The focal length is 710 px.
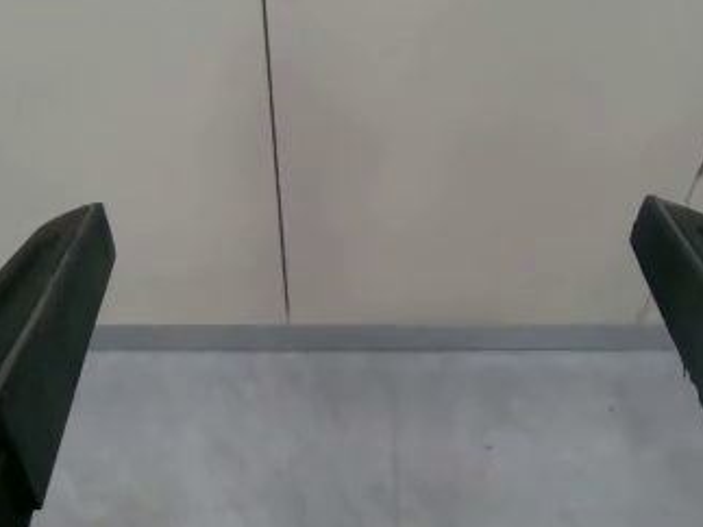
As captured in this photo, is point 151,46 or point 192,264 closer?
point 151,46

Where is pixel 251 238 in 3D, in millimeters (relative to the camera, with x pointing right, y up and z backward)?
(-106, 27, -738)

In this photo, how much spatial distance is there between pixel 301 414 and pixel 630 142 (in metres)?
0.487

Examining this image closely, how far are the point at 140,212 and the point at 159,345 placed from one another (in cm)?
28.0

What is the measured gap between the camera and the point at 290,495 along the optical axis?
80.3cm

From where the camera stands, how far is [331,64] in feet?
1.964

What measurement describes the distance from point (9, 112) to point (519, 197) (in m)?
0.481

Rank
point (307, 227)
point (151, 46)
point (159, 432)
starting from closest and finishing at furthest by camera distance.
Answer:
point (151, 46)
point (307, 227)
point (159, 432)

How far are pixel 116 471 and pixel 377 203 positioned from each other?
1.451ft

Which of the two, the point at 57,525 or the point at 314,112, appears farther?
the point at 57,525

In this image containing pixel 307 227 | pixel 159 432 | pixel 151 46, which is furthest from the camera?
pixel 159 432

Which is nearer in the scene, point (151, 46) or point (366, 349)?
point (151, 46)

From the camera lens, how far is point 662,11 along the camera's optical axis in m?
0.577

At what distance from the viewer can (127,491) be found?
80.7 centimetres

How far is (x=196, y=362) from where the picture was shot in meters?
0.934

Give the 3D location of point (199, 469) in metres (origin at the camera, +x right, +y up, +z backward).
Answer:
(-0.180, -0.239, -0.827)

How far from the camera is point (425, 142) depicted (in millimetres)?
659

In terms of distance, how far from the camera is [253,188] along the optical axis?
69.1 centimetres

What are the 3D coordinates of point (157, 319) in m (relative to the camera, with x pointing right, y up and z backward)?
(-0.227, -0.064, -0.821)

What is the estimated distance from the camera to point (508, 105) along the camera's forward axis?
2.077 feet

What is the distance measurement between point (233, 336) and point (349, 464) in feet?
0.736

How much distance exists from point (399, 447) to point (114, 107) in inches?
19.54

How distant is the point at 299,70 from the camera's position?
0.603 metres
